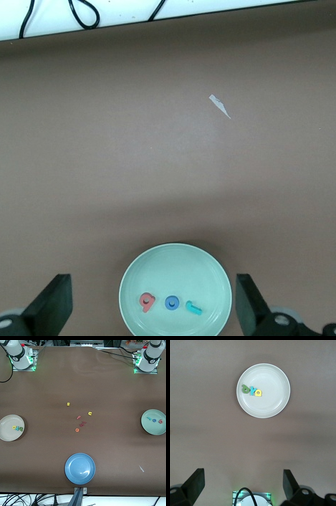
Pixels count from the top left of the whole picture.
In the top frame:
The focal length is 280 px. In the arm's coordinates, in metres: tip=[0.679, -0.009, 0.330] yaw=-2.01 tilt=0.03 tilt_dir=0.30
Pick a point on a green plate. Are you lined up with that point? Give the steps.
Green plate: pixel (173, 268)
Spot straight below the gripper: (171, 197)
Offset right in the image ≈ 0.003 m
Offset up in the image ≈ -0.130 m
Image right, in the arm's axes = (cos(yaw), sin(yaw)) = (cos(-2.01), sin(-2.01)) = (-0.425, -0.905)
Image up, in the arm's axes = (-sin(yaw), cos(yaw)) = (0.905, -0.425)
Move = offset right · image right + offset up · image up = 0.003 · (-0.425, -0.905) + (-0.130) · (0.905, -0.425) = (-0.119, 0.053) m
Goal = tip + move = (0.679, -0.009) + (-0.119, 0.053) = (0.560, 0.044) m
Distance to move = √((-0.119)² + 0.053²) = 0.130 m
Lined up (within 0.02 m)? 0.130 ≥ 0.02, so no
